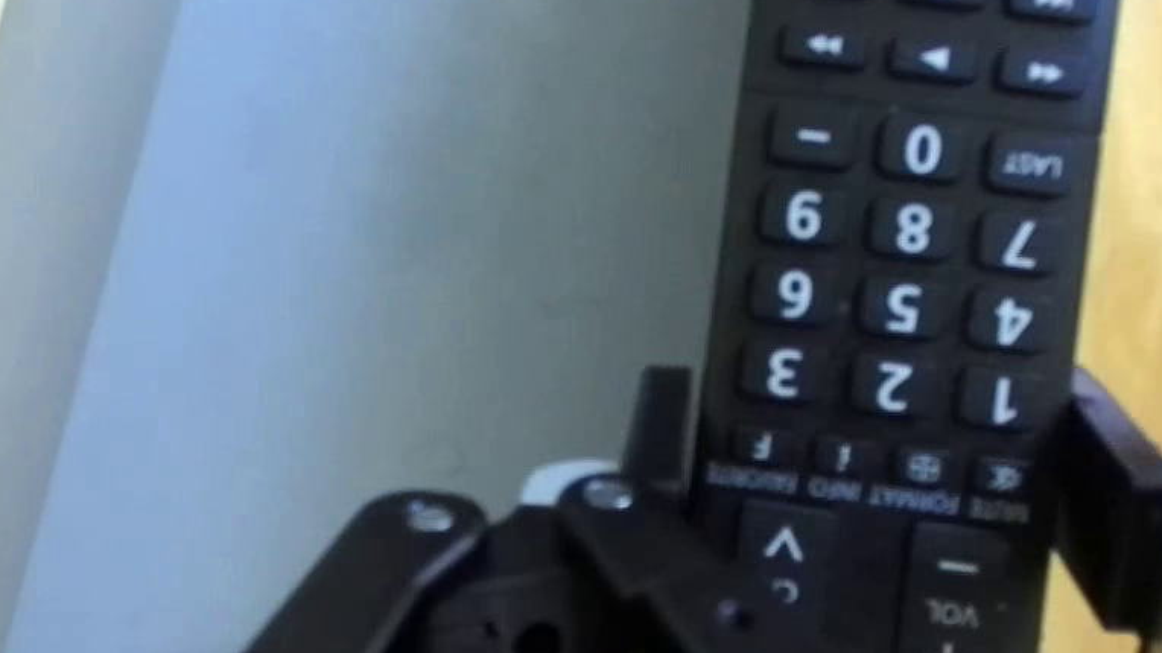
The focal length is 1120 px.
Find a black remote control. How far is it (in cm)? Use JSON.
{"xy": [919, 127], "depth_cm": 15.2}
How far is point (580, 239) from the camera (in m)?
0.48
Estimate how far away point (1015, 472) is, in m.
0.15
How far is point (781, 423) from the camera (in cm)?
15.3
